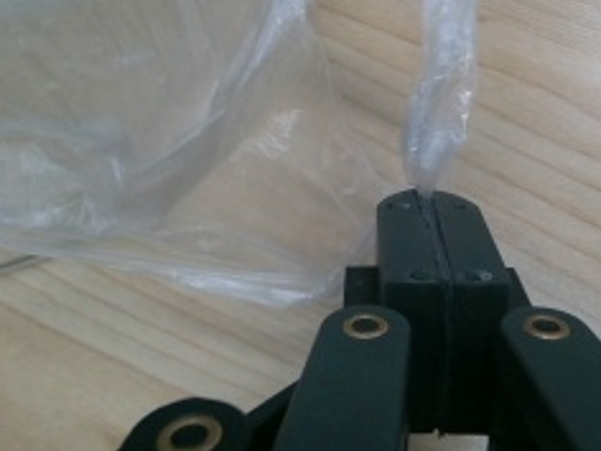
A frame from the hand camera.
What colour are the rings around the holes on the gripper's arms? The rings are a brassy gold colour.
How far from the camera would you say point (64, 57) is (cm)? 13.9
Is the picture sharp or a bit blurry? The picture is a bit soft and blurry.
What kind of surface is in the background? It is a light surface with a wood grain.
How far off is the spot seen at (439, 138) from whoever took this picture (cm)? 11.1
